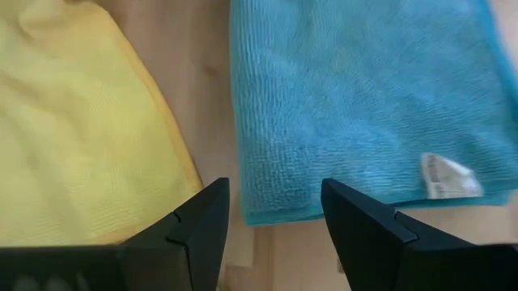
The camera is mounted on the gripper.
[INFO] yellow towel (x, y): (81, 138)
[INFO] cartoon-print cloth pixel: not found
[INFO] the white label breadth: 0.024m
